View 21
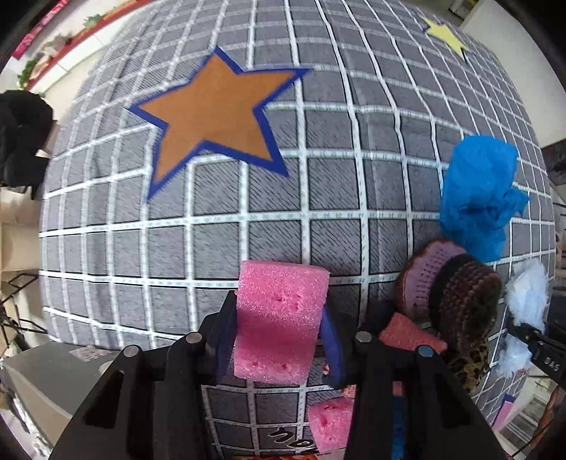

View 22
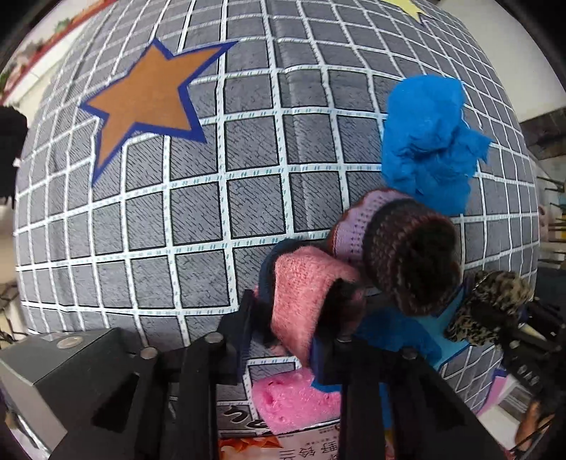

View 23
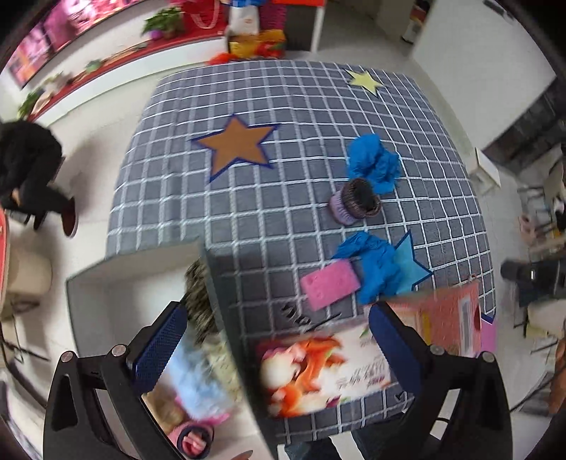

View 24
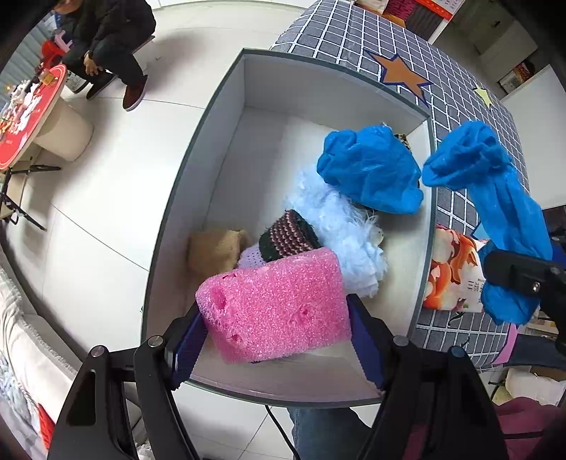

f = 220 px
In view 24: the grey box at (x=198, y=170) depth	6.3 inches.
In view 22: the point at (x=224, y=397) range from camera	4.5 inches.
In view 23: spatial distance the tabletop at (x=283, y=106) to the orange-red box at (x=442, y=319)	16.6 inches.
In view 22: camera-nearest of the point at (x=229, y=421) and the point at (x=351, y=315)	The point at (x=351, y=315).
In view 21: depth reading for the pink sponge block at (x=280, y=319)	4.0 inches.
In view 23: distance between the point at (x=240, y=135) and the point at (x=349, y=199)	8.7 inches.
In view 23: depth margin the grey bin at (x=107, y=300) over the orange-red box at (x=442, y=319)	4.3 inches.
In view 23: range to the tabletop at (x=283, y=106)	14.4 inches.
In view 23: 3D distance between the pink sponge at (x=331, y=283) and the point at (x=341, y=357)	3.8 inches.
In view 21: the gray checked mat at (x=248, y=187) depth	5.3 inches.
